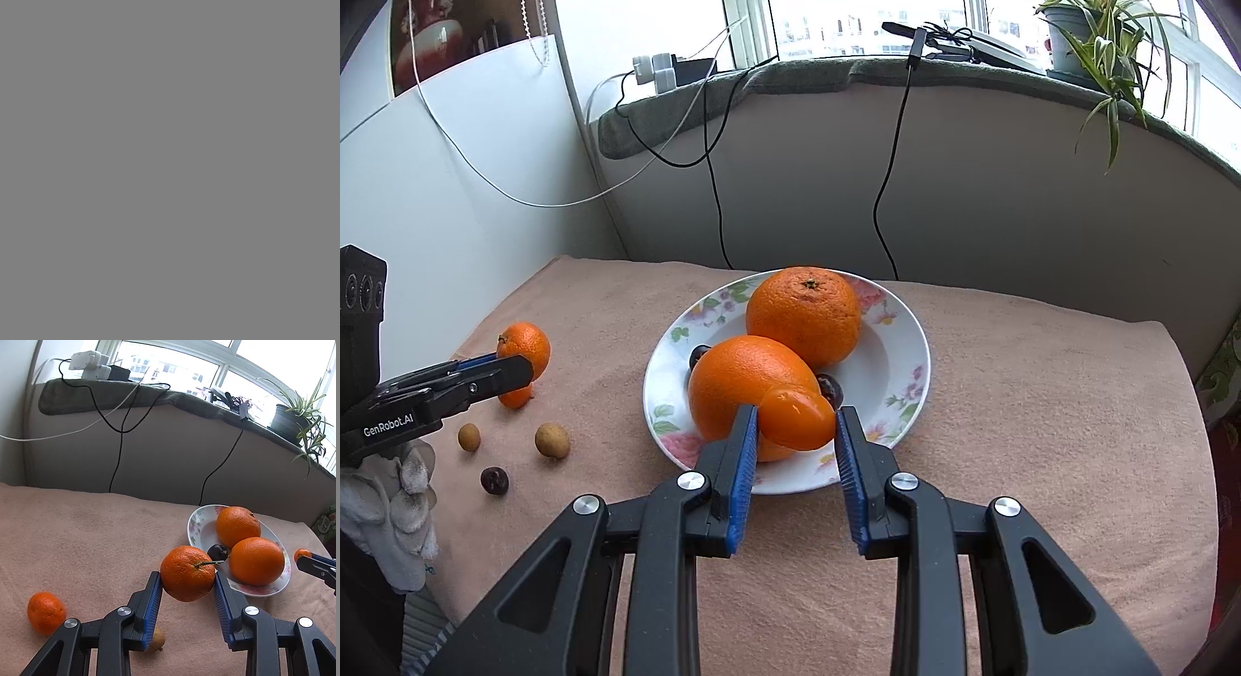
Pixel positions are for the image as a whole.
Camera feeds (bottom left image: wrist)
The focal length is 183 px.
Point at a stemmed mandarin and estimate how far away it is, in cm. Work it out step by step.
Pixel: (187, 573)
Edges: (164, 557), (210, 590)
Span in the image = √((210 - 164)² + (590 - 557)²) = 57 px
Physical span ≈ 3.5 cm
Distance from the camera = focal length × physical span / span in the image = 183 × 3.5 / 57 = 11.2 cm
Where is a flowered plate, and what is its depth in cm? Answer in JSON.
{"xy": [195, 525], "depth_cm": 26.7}
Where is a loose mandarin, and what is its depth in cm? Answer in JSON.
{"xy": [45, 613], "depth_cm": 10.8}
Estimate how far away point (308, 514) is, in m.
0.72
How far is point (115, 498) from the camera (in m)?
0.29
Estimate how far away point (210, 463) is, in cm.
44.7
